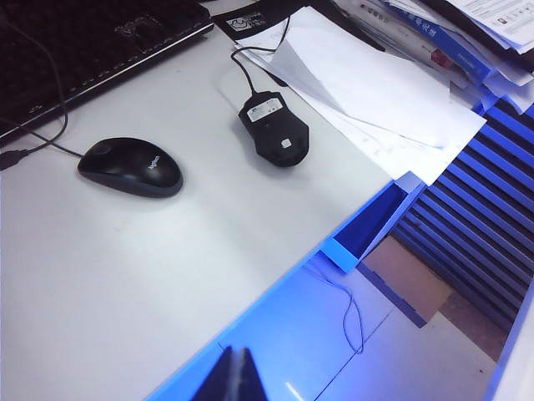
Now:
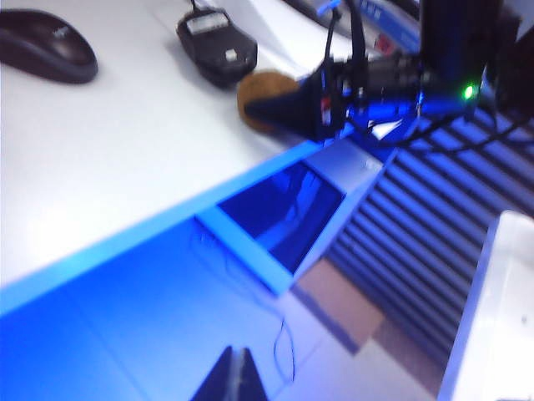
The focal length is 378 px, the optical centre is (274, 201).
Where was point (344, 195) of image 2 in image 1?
[406, 194]
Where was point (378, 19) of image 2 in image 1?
[433, 37]
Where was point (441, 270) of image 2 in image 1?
[511, 250]
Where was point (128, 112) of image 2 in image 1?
[210, 217]
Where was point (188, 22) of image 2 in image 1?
[249, 113]
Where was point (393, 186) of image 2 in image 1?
[460, 167]
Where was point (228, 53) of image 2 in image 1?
[284, 143]
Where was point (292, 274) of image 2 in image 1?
[358, 257]
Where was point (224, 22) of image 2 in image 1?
[280, 106]
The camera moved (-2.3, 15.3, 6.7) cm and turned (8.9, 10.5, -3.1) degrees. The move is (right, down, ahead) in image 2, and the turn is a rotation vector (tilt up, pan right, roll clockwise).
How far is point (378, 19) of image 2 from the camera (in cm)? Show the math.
Match in image 1: (433, 37)
Lens distortion: small
Corrected for the turn = (433, 37) rotated by (-8.9, -10.5, 3.1) degrees = (357, 116)
Disparity in y = 116 - 19 = 97 px
Pixels from centre = 116 - 201 = -85 px
Depth = (focal length * move down - pixels from centre * move ahead) / disparity = (378 * 15.3 - (-85) * 6.7) / 97 = (5783.4 - (-569.5)) / 97 = 6352.9 / 97 = 65.5 cm
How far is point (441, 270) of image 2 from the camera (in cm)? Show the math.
Match in image 1: (511, 250)
Lens distortion: small
Corrected for the turn = (511, 250) rotated by (-8.9, -10.5, 3.1) degrees = (425, 315)
Disparity in y = 315 - 270 = 45 px
Pixels from centre = 315 - 201 = 114 px
Depth = (focal length * move down - pixels from centre * move ahead) / disparity = (378 * 15.3 - 114 * 6.7) / 45 = (5783.4 - 763.8) / 45 = 5019.6 / 45 = 111.5 cm
